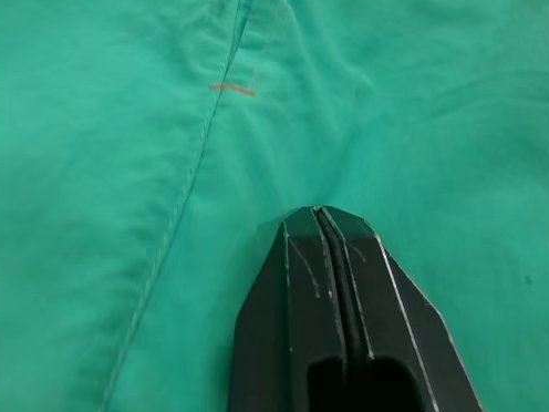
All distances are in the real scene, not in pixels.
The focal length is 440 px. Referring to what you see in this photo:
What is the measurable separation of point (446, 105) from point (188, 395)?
0.089 m

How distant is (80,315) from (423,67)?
100mm

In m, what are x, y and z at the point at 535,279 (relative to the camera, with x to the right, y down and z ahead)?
(0.054, 0.015, 0.090)

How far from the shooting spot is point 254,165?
0.312ft

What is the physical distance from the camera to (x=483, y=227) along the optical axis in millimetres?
96

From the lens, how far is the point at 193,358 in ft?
0.251

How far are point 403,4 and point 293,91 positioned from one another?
4.6 centimetres

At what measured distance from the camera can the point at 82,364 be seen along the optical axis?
7.2cm

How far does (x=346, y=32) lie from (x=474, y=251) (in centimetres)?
6.6

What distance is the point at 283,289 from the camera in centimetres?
6.7

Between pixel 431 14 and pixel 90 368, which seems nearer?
pixel 90 368

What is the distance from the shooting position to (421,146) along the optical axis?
0.345ft

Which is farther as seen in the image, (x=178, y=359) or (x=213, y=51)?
(x=213, y=51)

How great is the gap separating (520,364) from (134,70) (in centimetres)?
10.2

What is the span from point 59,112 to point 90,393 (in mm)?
57

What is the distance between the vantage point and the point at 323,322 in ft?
0.203

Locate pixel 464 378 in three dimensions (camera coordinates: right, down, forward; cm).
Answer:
(2.5, 2.3, 5.8)

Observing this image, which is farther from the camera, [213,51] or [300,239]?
[213,51]

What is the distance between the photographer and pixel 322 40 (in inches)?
4.49

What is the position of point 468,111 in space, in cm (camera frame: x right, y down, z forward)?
(4.9, -2.4, 10.8)

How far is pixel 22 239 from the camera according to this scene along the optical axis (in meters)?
0.080
